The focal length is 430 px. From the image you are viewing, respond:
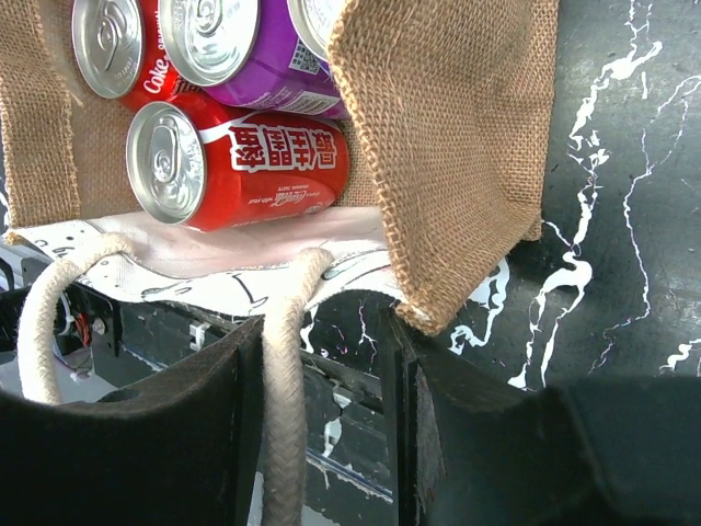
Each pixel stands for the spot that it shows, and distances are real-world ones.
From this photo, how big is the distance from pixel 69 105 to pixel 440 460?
0.225m

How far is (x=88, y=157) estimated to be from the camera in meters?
0.215

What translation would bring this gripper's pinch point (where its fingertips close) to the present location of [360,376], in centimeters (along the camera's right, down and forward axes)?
(1.5, 6.3, 16.6)

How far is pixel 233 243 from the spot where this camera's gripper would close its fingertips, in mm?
103

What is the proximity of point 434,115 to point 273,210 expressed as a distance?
0.112 meters

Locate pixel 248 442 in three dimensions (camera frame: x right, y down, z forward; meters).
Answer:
(-0.027, 0.046, 0.113)

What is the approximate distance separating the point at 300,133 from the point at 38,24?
12.6 cm

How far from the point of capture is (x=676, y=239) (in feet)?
0.639

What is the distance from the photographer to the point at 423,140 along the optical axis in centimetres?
12.5

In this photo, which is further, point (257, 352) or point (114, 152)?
point (114, 152)

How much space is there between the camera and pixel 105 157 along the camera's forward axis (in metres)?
0.223

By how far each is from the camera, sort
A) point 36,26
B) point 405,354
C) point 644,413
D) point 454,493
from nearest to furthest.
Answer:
point 644,413
point 454,493
point 405,354
point 36,26

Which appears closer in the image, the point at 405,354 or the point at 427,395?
the point at 427,395

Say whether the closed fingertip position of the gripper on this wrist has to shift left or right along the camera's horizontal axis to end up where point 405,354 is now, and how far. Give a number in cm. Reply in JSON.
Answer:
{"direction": "right", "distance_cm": 2.1}

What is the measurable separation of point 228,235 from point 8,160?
100mm

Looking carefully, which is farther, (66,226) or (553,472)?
(66,226)

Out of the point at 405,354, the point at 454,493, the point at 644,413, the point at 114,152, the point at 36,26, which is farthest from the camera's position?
the point at 114,152

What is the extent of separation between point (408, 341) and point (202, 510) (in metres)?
0.057

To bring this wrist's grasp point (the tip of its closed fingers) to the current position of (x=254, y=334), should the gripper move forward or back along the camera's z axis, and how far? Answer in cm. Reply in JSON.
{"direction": "back", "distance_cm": 3.2}

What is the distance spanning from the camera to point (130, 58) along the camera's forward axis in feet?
0.624

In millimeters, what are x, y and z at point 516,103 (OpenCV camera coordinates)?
(75, -74, 195)

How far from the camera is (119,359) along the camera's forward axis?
47.5 cm

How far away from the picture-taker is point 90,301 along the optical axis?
0.479 meters

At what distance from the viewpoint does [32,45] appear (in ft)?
0.629

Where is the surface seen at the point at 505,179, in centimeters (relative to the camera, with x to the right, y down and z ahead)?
(7.5, -4.3, 21.0)

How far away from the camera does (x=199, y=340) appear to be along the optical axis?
0.399 meters
